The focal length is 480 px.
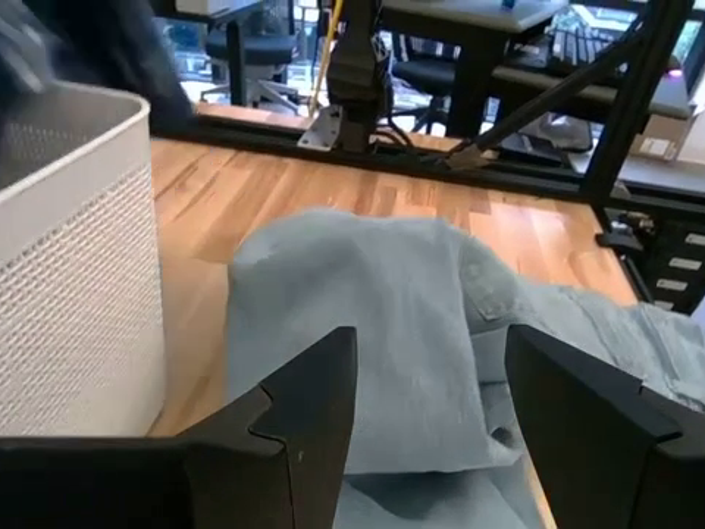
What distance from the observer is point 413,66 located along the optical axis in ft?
8.51

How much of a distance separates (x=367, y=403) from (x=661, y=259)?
0.68m

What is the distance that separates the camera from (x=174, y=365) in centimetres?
39.8

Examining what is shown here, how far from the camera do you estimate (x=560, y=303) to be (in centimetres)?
41.5

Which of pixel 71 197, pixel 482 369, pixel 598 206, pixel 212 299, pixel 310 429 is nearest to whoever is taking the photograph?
pixel 310 429

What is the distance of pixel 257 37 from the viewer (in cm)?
284.4

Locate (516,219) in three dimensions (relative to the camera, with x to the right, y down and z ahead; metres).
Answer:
(0.222, -0.061, 0.633)

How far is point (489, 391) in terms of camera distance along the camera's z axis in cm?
31.8

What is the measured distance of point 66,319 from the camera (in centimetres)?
22.5

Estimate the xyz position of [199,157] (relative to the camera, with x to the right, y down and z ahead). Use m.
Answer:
(-0.224, -0.156, 0.709)

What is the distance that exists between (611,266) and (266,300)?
452 mm

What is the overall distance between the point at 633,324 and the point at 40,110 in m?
0.47

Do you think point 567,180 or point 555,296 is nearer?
point 555,296

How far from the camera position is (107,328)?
263 mm

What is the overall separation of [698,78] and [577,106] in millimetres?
3079

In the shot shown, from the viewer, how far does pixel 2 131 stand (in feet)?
0.93

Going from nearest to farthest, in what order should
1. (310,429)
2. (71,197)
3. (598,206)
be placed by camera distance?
(310,429) < (71,197) < (598,206)

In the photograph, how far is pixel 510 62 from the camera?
0.92 metres

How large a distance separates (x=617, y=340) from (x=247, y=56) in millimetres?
2733

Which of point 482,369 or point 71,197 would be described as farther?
point 482,369

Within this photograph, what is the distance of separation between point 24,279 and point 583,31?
1.17m

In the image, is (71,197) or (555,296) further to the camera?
(555,296)

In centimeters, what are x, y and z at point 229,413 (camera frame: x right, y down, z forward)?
(-1.7, 2.1, 6.8)
